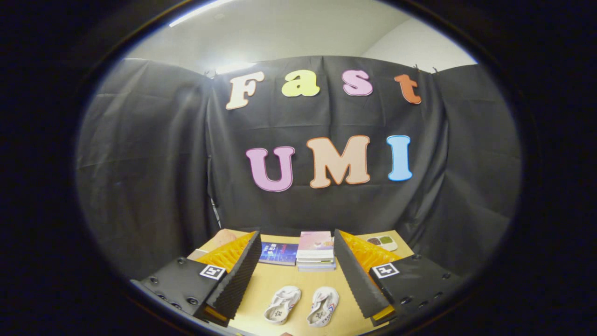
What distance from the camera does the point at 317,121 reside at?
86.0 cm

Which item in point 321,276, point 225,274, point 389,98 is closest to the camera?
point 225,274

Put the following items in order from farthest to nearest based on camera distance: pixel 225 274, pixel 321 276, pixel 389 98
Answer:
pixel 389 98
pixel 321 276
pixel 225 274

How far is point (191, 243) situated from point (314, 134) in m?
1.224

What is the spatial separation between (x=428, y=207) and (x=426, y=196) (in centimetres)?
9.3

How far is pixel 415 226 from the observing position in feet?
2.630

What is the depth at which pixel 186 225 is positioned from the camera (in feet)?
2.589

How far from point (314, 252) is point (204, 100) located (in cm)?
134.7

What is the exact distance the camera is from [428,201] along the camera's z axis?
2.561 ft

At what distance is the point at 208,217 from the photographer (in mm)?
966

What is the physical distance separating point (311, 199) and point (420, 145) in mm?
851

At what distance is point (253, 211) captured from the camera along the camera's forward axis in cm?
98.4

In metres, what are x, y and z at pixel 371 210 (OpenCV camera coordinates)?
(0.447, 0.269, 0.888)

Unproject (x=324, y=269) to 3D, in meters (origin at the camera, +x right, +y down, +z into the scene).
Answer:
(0.101, 0.481, 0.541)

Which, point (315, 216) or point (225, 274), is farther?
point (315, 216)

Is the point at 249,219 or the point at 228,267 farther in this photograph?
the point at 249,219

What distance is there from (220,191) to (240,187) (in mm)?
170

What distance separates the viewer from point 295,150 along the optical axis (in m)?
0.897

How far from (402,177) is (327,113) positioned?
667 mm

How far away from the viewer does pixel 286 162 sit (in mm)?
915

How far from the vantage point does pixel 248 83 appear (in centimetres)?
87.1

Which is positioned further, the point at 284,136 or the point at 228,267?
the point at 284,136

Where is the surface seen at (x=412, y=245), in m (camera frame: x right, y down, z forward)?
(0.840, 0.622, 0.809)
